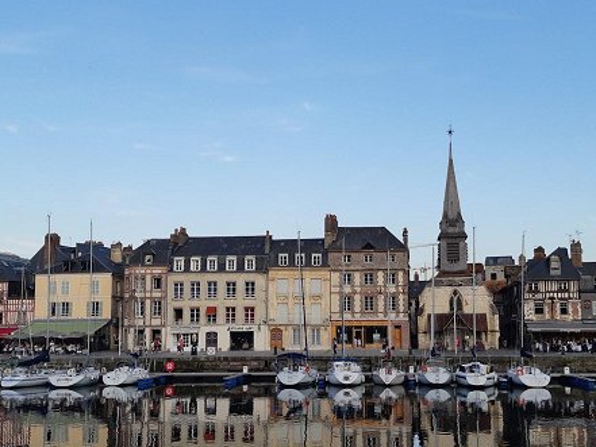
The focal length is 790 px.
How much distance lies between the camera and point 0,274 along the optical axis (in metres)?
72.8

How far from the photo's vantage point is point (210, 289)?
6515 centimetres

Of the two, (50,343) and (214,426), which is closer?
(214,426)

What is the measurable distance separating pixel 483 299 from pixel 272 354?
18.2 m

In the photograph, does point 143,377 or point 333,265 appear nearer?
point 143,377

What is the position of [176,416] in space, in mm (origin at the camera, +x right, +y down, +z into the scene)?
(-5690, 9042, 36811)

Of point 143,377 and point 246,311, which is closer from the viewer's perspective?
point 143,377

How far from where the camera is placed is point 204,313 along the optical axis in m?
64.9

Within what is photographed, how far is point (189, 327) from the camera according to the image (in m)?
64.8

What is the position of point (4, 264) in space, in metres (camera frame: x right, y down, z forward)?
(-28.12, 3.91, 76.42)

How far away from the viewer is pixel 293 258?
6458cm

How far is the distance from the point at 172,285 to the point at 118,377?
49.4ft

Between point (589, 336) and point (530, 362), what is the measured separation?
483 inches

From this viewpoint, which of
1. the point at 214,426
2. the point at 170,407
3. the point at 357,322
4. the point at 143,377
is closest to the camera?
the point at 214,426

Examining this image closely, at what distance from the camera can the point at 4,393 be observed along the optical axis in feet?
161

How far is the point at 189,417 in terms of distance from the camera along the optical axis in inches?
1428

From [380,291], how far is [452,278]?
669 cm

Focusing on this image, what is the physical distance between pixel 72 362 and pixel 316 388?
19.4 metres

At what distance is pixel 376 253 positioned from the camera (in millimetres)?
63603

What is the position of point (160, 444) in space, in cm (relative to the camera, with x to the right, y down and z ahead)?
(-497, 799, 2833)

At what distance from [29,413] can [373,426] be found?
17347mm

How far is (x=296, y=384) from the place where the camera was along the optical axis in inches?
1968

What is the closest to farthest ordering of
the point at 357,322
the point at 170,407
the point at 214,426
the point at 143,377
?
1. the point at 214,426
2. the point at 170,407
3. the point at 143,377
4. the point at 357,322
